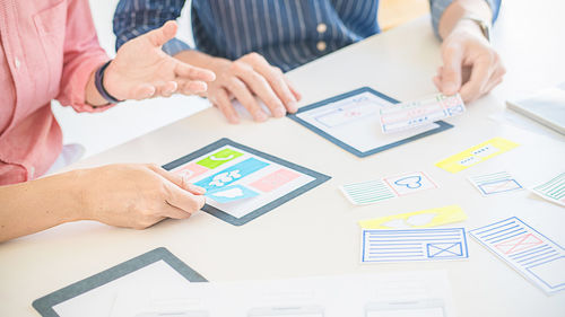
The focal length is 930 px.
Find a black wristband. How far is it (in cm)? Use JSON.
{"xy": [101, 85], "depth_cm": 152.4}
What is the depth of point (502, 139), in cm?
133.0
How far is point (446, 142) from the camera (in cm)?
134.2
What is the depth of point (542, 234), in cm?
113.2
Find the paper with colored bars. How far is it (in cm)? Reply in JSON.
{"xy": [413, 245], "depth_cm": 113.8}
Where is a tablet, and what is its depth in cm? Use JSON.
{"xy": [243, 179], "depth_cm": 129.6}
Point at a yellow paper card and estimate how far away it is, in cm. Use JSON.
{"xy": [417, 219], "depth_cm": 117.9}
